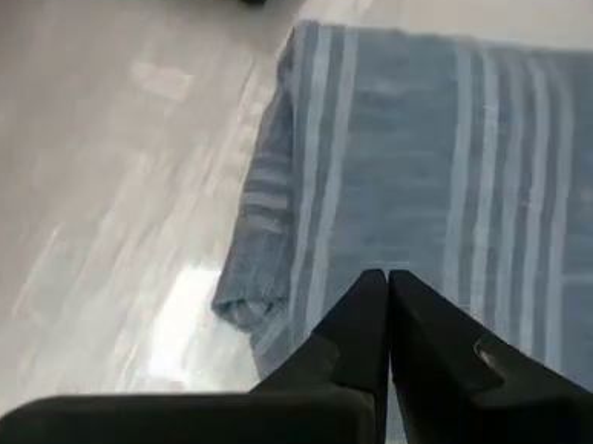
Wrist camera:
What's the straight distance from the spot at pixel x=72, y=201 over to the spot at pixel x=123, y=371 in m? Answer in a sentence.
Answer: A straight line from the spot at pixel x=72, y=201 to the spot at pixel x=123, y=371 would be 0.119 metres long.
Depth to the spot at pixel x=42, y=164, please. Use m. Answer in a sentence.
Answer: The estimated depth of the spot at pixel x=42, y=164 from the camera is 0.356 metres.
quick q: the spot at pixel x=333, y=345 farther from cam than the spot at pixel x=123, y=371? Return a boolean.
Answer: False
